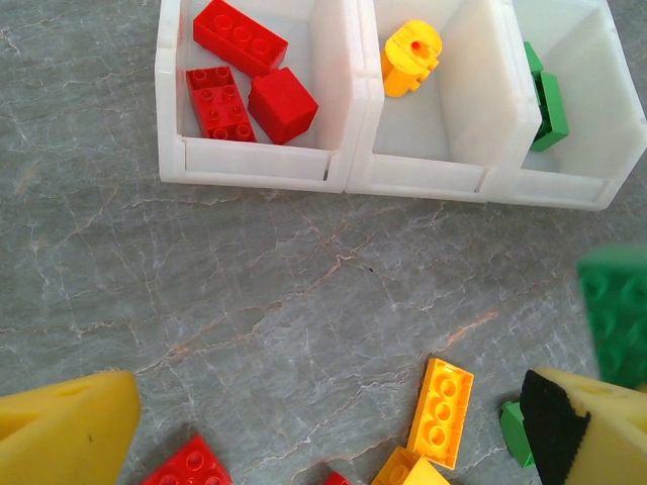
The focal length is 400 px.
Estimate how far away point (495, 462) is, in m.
0.279
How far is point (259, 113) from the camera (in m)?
0.291
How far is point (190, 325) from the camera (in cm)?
24.9
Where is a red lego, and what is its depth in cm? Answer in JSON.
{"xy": [223, 29], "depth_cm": 28.9}
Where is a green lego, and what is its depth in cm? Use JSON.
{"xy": [614, 272], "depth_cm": 14.5}
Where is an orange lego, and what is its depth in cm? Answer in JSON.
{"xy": [437, 429], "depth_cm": 26.4}
